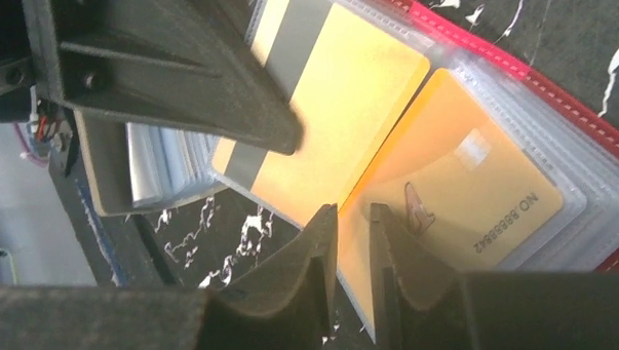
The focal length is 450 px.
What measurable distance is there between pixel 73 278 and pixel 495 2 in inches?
21.23

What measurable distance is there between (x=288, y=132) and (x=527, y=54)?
8.2 centimetres

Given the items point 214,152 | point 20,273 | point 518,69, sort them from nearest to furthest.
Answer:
point 518,69, point 214,152, point 20,273

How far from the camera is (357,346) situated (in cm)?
20.9

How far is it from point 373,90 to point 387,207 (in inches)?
1.49

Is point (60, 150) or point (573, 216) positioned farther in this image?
point (60, 150)

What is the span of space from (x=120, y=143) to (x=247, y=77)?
0.437 ft

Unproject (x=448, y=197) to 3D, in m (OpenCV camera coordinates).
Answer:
(0.041, 0.007, 0.128)

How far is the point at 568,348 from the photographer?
0.099 ft

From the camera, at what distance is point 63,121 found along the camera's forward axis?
0.470 metres

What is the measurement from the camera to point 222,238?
0.284 m

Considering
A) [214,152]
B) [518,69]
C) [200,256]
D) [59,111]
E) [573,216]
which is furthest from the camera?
[59,111]

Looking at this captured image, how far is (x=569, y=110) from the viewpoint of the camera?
0.123m

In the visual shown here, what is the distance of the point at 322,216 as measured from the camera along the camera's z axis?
135 millimetres

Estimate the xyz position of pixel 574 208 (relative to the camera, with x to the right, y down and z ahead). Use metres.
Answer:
(0.064, 0.008, 0.101)

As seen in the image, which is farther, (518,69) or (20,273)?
(20,273)

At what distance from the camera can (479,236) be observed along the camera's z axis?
0.121 m

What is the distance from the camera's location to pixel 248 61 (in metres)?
0.148

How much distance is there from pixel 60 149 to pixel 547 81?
48.2 centimetres

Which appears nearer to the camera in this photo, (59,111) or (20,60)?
(20,60)

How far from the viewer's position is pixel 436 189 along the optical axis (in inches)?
5.16

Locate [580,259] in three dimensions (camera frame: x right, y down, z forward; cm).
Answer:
(7.1, 2.2, 10.9)
